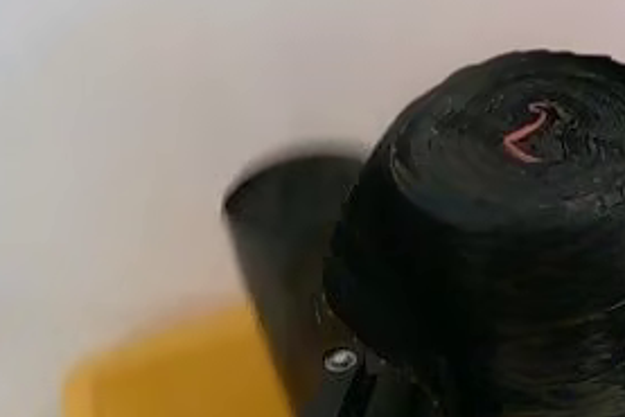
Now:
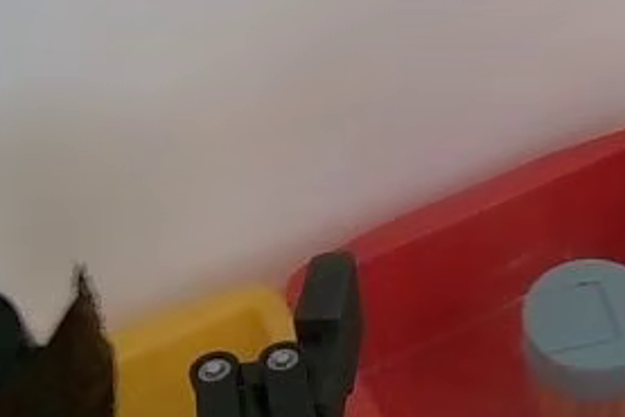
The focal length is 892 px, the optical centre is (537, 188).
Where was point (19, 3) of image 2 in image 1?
out of view
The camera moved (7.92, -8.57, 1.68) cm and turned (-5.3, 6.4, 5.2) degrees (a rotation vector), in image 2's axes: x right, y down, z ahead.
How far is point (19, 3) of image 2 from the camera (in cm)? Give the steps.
Match in image 1: out of view, so can't triangulate
Estimated depth ~ 26.7 cm
